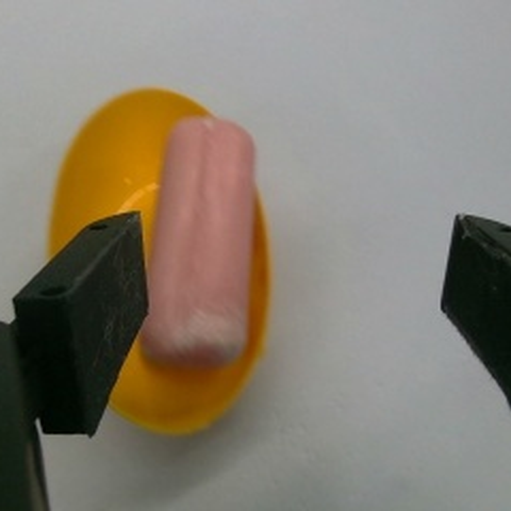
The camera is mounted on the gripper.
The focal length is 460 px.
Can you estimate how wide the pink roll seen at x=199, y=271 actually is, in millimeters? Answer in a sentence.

The pink roll seen at x=199, y=271 has a width of 30 mm.

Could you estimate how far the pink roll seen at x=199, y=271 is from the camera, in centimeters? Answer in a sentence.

The depth of the pink roll seen at x=199, y=271 is 14 cm.

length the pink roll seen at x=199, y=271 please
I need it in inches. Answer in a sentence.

The longest visible dimension of the pink roll seen at x=199, y=271 is 3 in.

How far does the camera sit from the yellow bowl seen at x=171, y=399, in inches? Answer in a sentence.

The depth of the yellow bowl seen at x=171, y=399 is 6 in.

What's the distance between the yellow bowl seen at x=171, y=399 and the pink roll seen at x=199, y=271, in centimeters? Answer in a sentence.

Going straight from the yellow bowl seen at x=171, y=399 to the pink roll seen at x=199, y=271 covers 4 cm.

